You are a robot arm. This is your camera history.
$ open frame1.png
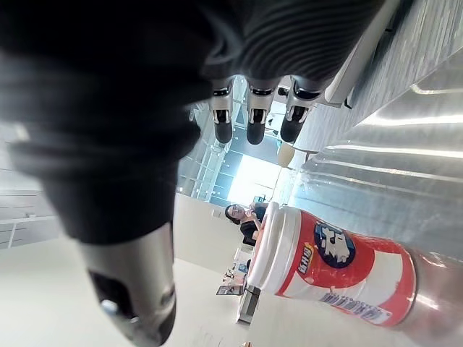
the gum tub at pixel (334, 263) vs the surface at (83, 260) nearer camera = The surface at (83, 260)
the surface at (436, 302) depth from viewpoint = 11.9 cm
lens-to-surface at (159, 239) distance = 6.7 cm
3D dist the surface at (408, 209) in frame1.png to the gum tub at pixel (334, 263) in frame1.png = 11.5 cm
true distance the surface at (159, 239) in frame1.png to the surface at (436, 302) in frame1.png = 15.4 cm
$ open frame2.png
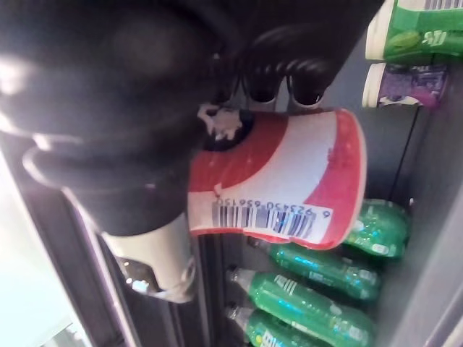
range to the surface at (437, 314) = 14.3 cm
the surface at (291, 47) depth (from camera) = 6.2 cm
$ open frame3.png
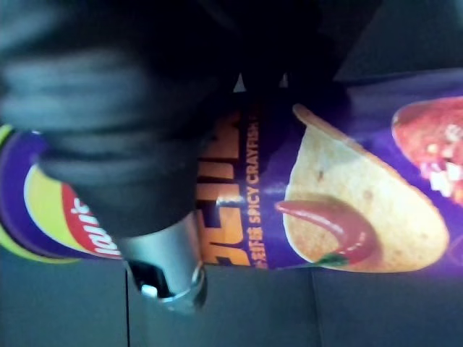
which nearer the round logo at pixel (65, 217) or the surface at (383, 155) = The surface at (383, 155)
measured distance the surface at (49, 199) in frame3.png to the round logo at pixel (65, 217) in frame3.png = 0.9 cm
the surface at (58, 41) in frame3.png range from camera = 4.1 cm
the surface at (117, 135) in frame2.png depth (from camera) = 4.6 cm
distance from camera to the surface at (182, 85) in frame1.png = 5.1 cm
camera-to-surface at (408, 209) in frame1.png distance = 18.1 cm
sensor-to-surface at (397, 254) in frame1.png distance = 12.8 cm
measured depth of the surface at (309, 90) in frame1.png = 11.8 cm
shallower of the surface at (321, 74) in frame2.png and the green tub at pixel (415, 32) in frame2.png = The surface at (321, 74) in frame2.png
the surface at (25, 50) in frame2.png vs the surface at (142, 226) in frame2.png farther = The surface at (142, 226) in frame2.png
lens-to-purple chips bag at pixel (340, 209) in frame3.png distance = 7.0 cm
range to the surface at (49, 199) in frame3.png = 8.6 cm
